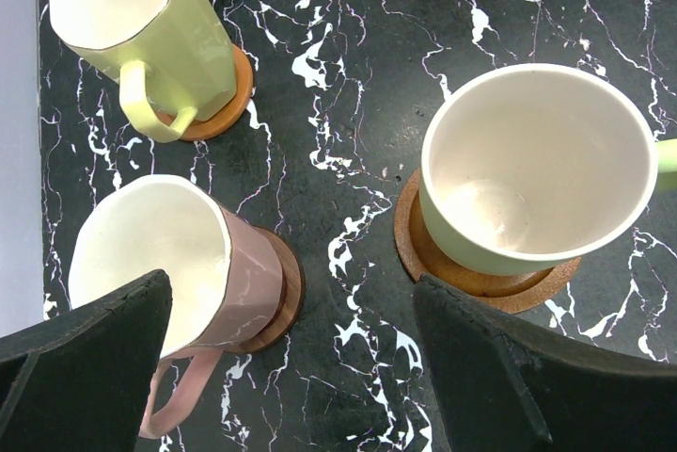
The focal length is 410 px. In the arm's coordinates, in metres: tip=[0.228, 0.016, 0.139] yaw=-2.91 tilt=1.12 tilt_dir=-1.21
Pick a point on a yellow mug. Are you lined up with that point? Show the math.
Yellow mug: at (153, 42)
Going straight down, the gripper lands at: (340, 299)
Gap right in the picture ≈ -0.085 m
Gap up in the picture ≈ 0.134 m
Picture right, in the arm's axes = (cos(yaw), sin(yaw)) = (cos(-2.91), sin(-2.91)) = (-0.973, -0.230)
Picture up, in the arm's axes = (-sin(yaw), cos(yaw)) = (0.230, -0.973)
Move = gap right × picture right + gap up × picture up = -0.085 × (-0.973, -0.230) + 0.134 × (0.230, -0.973) = (0.114, -0.111) m
New position = tip + move = (0.228, 0.016) + (0.114, -0.111) = (0.342, -0.095) m
Distance to move = √(0.114² + (-0.111)²) = 0.159 m
Lined up (within 0.02 m)? 0.159 ≥ 0.02, so no
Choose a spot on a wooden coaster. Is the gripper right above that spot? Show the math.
Wooden coaster: at (513, 294)
Going straight down, the gripper lands at: (340, 299)
Gap right in the picture ≈ 0.104 m
Gap up in the picture ≈ 0.001 m
Picture right, in the arm's axes = (cos(yaw), sin(yaw)) = (cos(-2.91), sin(-2.91)) = (-0.973, -0.230)
Picture up, in the arm's axes = (-sin(yaw), cos(yaw)) = (0.230, -0.973)
Move = gap right × picture right + gap up × picture up = 0.104 × (-0.973, -0.230) + 0.001 × (0.230, -0.973) = (-0.101, -0.025) m
New position = tip + move = (0.228, 0.016) + (-0.101, -0.025) = (0.127, -0.009) m
Distance to move = √((-0.101)² + (-0.025)²) = 0.104 m
Lined up (within 0.02 m)? 0.104 ≥ 0.02, so no
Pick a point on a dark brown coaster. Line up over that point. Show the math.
Dark brown coaster: at (203, 129)
Going straight down, the gripper lands at: (340, 299)
Gap right in the picture ≈ -0.104 m
Gap up in the picture ≈ 0.132 m
Picture right, in the arm's axes = (cos(yaw), sin(yaw)) = (cos(-2.91), sin(-2.91)) = (-0.973, -0.230)
Picture up, in the arm's axes = (-sin(yaw), cos(yaw)) = (0.230, -0.973)
Move = gap right × picture right + gap up × picture up = -0.104 × (-0.973, -0.230) + 0.132 × (0.230, -0.973) = (0.132, -0.105) m
New position = tip + move = (0.228, 0.016) + (0.132, -0.105) = (0.360, -0.089) m
Distance to move = √(0.132² + (-0.105)²) = 0.169 m
Lined up before moving (within 0.02 m)? 0.169 ≥ 0.02, so no
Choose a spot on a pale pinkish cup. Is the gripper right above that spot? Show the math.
Pale pinkish cup: at (159, 226)
Going straight down, the gripper lands at: (340, 299)
Gap right in the picture ≈ -0.079 m
Gap up in the picture ≈ 0.032 m
Picture right, in the arm's axes = (cos(yaw), sin(yaw)) = (cos(-2.91), sin(-2.91)) = (-0.973, -0.230)
Picture up, in the arm's axes = (-sin(yaw), cos(yaw)) = (0.230, -0.973)
Move = gap right × picture right + gap up × picture up = -0.079 × (-0.973, -0.230) + 0.032 × (0.230, -0.973) = (0.084, -0.013) m
New position = tip + move = (0.228, 0.016) + (0.084, -0.013) = (0.312, 0.003) m
Distance to move = √(0.084² + (-0.013)²) = 0.085 m
Lined up (within 0.02 m)? 0.085 ≥ 0.02, so no
